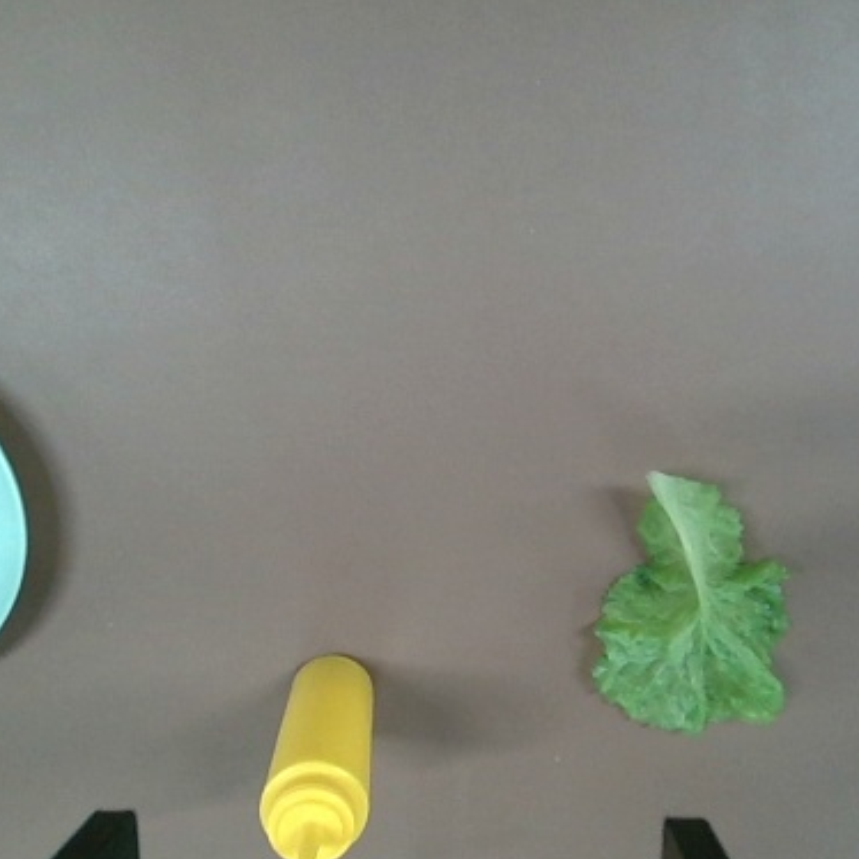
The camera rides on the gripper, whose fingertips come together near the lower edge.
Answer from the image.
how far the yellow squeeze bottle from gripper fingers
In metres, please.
0.231 metres in a straight line.

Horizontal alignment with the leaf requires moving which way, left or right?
My answer: right.

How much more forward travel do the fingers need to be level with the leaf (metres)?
0.328 metres ahead.

